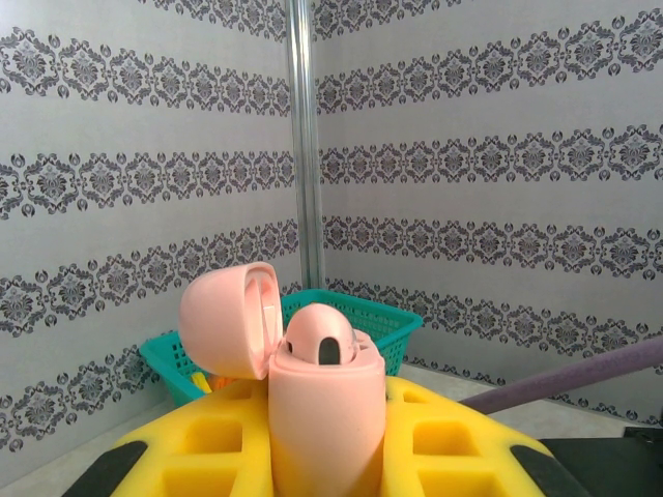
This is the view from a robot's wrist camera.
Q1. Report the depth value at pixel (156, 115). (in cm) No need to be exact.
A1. ~58 cm

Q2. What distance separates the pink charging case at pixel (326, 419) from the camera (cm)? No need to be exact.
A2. ~6 cm

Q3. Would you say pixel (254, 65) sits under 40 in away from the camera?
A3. Yes

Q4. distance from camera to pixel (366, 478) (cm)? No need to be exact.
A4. ~6 cm

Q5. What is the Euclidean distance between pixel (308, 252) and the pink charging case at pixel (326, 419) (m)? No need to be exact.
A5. ~0.80 m

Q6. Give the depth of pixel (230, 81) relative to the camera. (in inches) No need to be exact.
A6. ~27 in

